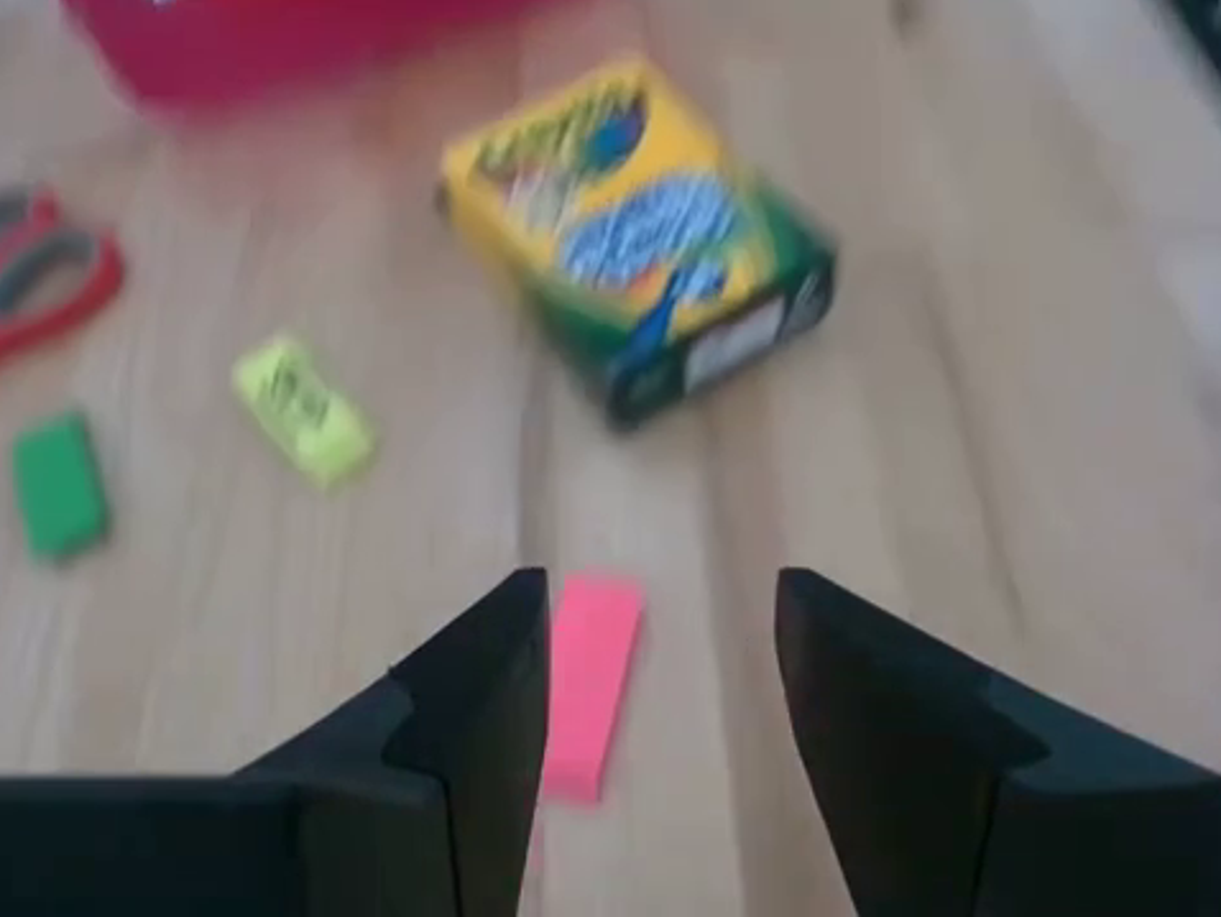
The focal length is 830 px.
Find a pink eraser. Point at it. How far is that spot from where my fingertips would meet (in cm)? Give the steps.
Where the fingertips would meet: pixel (668, 609), depth: about 11.0 cm
Pink eraser: pixel (599, 614), depth: about 19.6 cm
Ahead = object depth - fingertip depth = 19.6 - 11.0 = 8.6 cm
Right of the fingertips: about -0.8 cm
Down from the fingertips: about 1.6 cm
Total distance = sqrt(ahead^2 + right^2 + down^2) = sqrt(8.6^2 + (-0.8)^2 + 1.6^2) = 8.8 cm
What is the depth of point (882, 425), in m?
0.219
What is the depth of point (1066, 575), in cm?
19.5
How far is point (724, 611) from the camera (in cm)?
19.8
